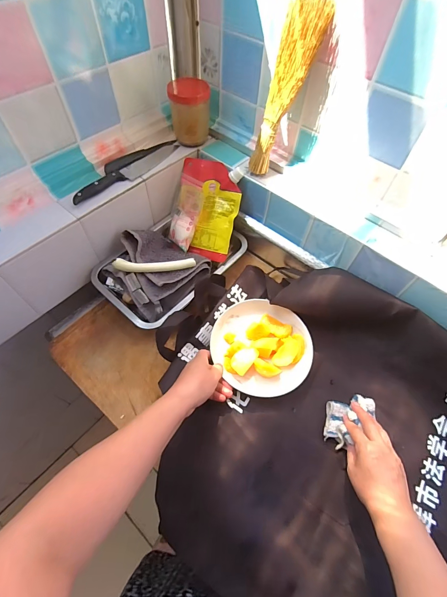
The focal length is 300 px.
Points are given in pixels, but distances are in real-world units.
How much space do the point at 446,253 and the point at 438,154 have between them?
156 mm

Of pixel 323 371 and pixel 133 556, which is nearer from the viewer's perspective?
pixel 323 371

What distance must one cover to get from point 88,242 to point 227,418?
1.318 ft

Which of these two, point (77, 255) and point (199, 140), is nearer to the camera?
point (77, 255)

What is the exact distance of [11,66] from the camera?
42.0 centimetres

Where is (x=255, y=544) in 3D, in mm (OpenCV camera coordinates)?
(45, 342, 424)

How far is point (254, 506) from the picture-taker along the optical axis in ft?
1.447

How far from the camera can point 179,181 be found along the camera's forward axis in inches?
25.30

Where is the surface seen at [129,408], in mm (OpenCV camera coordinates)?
(-159, 186, 516)

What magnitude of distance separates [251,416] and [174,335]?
0.669 feet

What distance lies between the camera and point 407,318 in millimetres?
509

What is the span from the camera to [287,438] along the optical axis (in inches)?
19.07

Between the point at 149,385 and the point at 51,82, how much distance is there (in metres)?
0.520

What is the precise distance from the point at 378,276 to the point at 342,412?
24.9 cm

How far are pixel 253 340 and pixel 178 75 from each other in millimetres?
567

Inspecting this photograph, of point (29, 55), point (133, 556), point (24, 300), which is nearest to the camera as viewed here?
point (29, 55)

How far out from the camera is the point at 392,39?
384 millimetres

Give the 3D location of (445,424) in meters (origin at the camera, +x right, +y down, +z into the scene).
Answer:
(0.381, 0.215, 0.512)

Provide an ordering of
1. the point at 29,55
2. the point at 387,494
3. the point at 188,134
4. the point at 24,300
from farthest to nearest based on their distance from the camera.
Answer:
the point at 188,134 → the point at 24,300 → the point at 29,55 → the point at 387,494

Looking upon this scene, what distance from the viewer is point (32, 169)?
51.8cm

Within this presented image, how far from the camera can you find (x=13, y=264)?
18.79 inches

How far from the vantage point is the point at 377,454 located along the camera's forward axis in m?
0.417

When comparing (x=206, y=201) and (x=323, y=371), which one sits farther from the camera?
(x=206, y=201)
